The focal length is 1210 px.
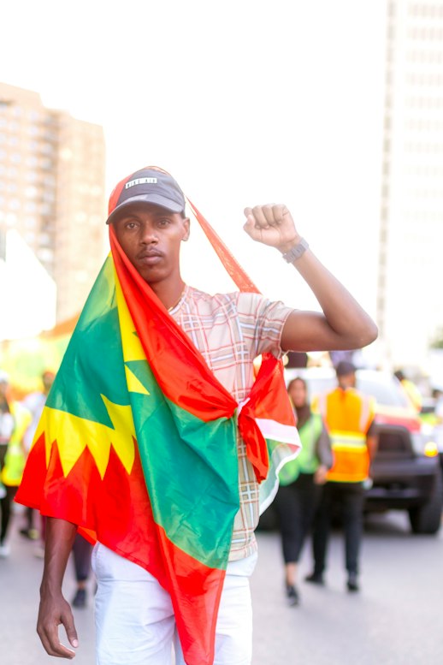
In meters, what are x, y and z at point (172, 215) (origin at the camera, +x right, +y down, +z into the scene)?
(-0.12, -0.29, 3.10)

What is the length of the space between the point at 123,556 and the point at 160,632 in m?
0.21

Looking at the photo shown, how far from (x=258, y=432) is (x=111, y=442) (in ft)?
1.21

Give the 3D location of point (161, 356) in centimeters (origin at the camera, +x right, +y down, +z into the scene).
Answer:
(-15, 6, 296)

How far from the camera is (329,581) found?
36.1 feet

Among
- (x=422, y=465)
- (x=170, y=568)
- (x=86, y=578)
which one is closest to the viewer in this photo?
(x=170, y=568)

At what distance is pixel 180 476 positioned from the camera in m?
2.95

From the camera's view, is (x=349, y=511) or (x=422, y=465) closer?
(x=349, y=511)

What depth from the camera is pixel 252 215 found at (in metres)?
3.13

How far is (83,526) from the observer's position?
297 centimetres

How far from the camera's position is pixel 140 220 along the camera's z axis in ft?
10.1

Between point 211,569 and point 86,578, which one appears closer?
point 211,569

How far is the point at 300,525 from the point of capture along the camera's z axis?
9.94 m

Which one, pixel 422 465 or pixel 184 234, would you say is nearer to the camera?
pixel 184 234

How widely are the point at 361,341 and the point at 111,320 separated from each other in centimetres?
62

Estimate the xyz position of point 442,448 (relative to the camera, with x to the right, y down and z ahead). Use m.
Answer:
(3.59, 1.89, 19.64)

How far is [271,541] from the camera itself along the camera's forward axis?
47.9 ft

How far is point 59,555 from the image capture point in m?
2.93

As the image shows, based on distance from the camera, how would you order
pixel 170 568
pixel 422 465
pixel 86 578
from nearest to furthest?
pixel 170 568
pixel 86 578
pixel 422 465

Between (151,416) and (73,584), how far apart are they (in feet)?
27.3

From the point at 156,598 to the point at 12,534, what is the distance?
41.4 ft

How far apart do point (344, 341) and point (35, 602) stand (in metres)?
6.56

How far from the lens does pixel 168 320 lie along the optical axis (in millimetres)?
2955
